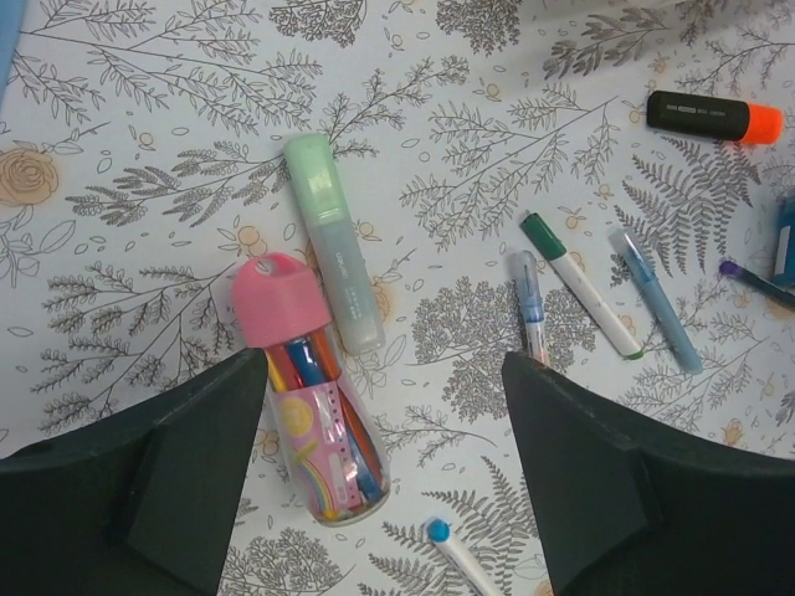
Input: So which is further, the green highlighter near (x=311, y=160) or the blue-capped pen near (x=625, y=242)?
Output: blue-capped pen
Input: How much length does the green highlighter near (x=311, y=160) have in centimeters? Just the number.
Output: 11.6
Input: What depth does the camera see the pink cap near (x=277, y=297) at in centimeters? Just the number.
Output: 22.3
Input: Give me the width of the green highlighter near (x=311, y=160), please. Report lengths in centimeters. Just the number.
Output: 2.3
